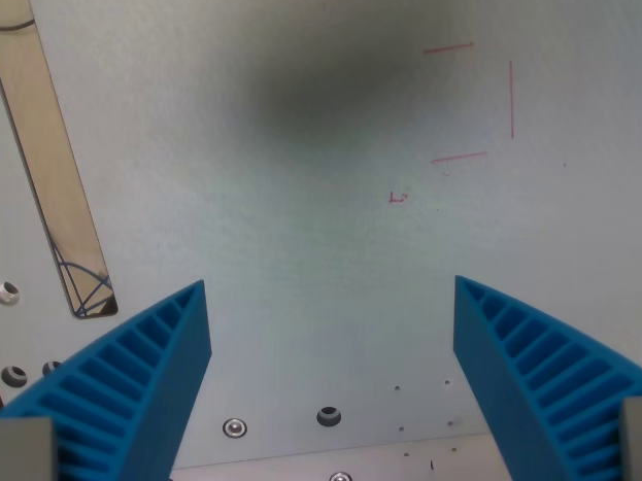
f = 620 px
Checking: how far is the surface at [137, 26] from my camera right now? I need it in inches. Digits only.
14.0
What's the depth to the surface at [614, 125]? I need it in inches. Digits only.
15.0
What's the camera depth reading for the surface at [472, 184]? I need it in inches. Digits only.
15.6
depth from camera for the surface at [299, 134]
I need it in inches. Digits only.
15.0
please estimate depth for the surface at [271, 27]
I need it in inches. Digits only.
14.0
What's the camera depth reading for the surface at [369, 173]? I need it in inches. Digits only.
15.4
